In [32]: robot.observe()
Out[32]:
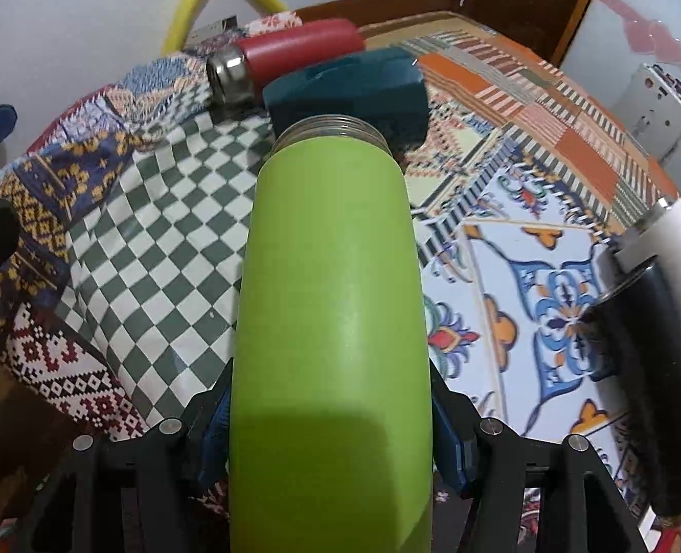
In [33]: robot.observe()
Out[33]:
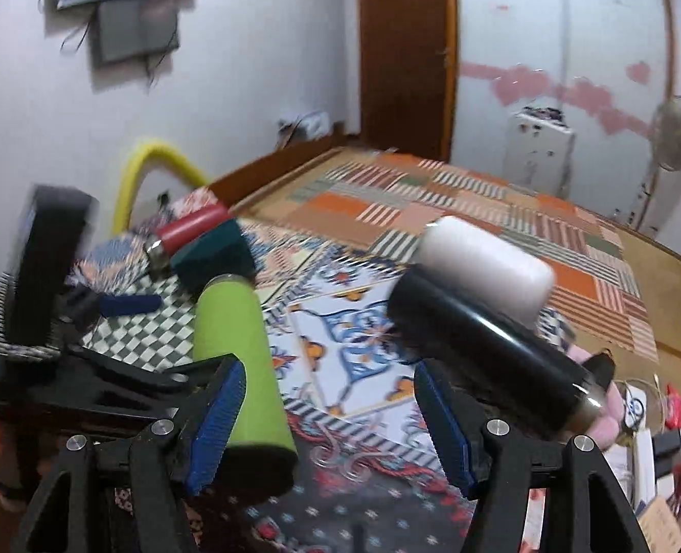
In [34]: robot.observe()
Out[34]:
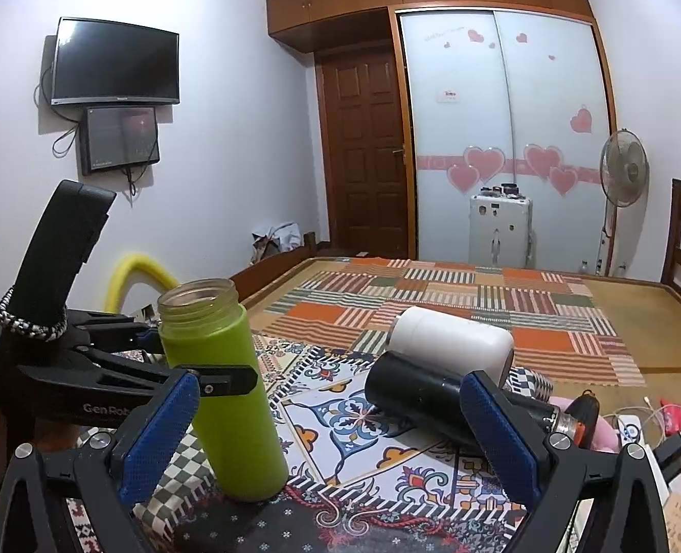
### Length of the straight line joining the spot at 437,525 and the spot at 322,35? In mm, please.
approx. 2982 millimetres

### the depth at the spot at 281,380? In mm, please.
approx. 389 millimetres

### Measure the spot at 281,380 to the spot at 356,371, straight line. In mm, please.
approx. 97 millimetres

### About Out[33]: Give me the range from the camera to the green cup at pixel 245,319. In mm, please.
approx. 226 millimetres

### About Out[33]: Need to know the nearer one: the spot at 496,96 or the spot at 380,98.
the spot at 496,96

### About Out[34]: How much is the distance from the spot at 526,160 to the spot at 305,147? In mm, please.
approx. 1905 millimetres

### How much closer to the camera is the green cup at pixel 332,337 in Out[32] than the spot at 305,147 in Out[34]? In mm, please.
2687 millimetres

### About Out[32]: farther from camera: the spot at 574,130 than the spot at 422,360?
yes

